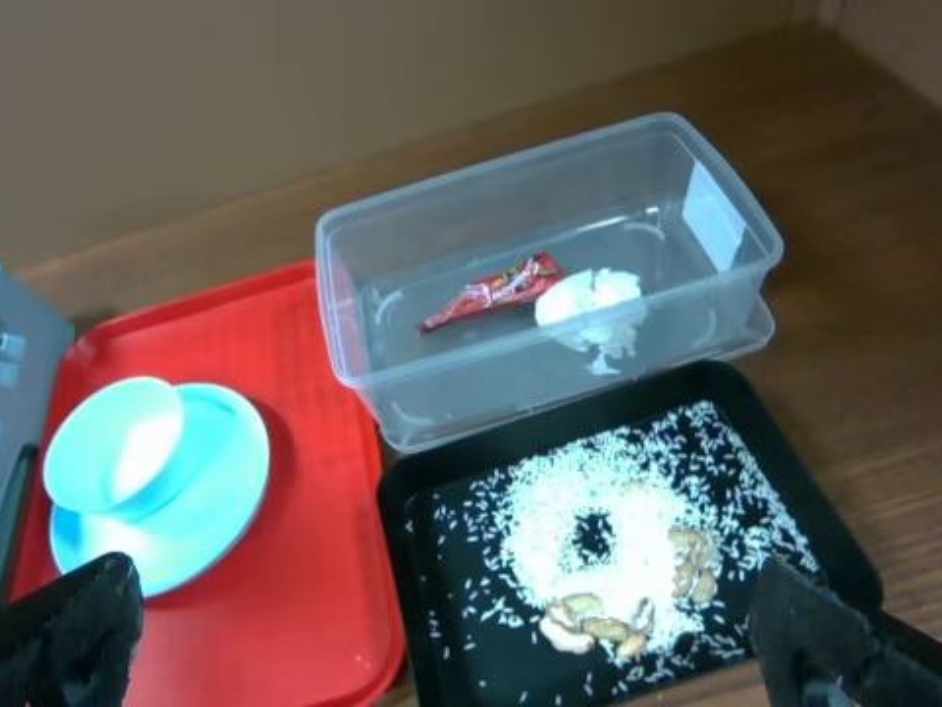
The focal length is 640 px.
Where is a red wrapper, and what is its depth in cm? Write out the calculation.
Pixel: (511, 287)
Opposite edges: (418, 327), (558, 267)
Size in the image = sqrt((558 - 418)**2 + (327 - 267)**2) = 152 px
Physical size ~ 13.3 cm
Distance from the camera = focal length * physical size / size in the image = 640 * 13.3 / 152 = 56.0 cm
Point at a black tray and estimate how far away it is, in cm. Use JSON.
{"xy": [519, 664], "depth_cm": 39.4}
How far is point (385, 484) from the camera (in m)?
0.456
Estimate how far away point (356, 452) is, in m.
0.507
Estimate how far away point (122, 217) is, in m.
0.728
